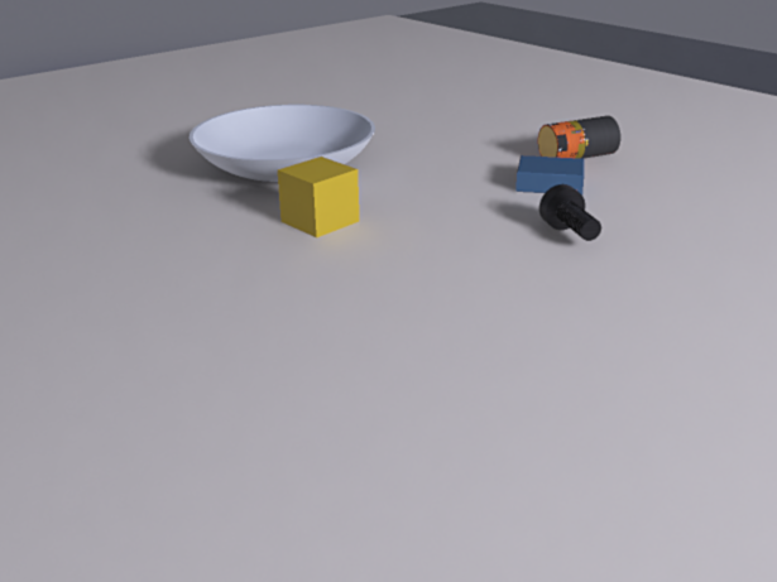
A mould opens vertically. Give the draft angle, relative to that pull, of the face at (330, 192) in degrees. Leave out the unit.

0

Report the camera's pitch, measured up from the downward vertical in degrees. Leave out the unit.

62

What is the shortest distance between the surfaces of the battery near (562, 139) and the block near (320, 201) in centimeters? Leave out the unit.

18.8

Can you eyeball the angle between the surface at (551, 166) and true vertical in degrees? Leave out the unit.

90

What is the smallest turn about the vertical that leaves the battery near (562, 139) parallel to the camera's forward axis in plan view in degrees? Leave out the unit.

69

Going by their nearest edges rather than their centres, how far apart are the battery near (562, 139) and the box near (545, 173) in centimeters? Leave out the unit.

1.7

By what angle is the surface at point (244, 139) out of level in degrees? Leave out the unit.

36

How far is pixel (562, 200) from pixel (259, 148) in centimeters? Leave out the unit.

28.8

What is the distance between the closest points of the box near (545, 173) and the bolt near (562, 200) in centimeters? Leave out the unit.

4.9

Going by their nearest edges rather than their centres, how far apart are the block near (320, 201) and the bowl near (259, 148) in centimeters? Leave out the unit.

2.0

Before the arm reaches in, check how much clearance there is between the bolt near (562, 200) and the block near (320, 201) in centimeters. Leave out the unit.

12.6

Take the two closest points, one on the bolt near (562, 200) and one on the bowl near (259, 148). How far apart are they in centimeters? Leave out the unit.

15.6

